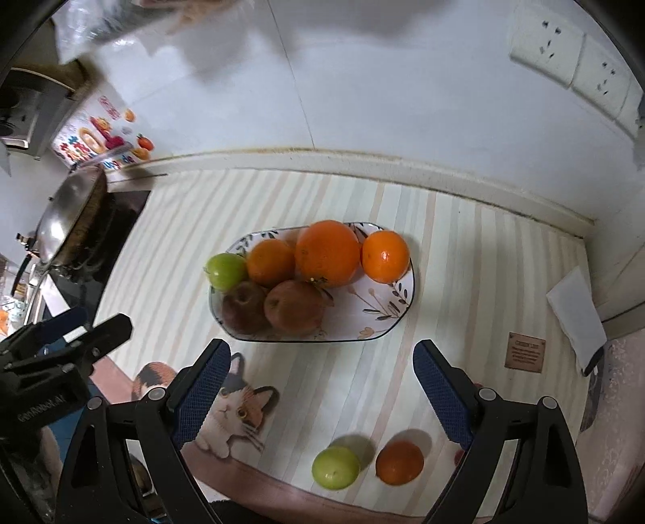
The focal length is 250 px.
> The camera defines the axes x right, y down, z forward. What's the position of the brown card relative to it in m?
0.279, 0.109, 0.243
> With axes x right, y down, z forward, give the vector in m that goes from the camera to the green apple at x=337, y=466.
0.016, 0.198, 0.201
